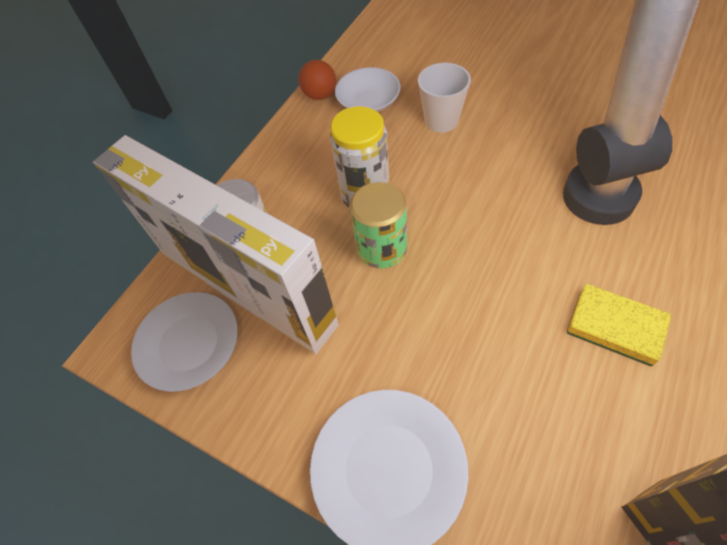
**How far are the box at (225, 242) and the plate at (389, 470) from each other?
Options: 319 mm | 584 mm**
319 mm

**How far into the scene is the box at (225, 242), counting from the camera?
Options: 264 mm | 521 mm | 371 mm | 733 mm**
521 mm

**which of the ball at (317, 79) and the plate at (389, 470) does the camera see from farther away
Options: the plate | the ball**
the ball

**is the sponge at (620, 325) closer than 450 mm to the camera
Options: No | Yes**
No

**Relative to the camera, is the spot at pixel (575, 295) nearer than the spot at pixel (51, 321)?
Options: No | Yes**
Yes

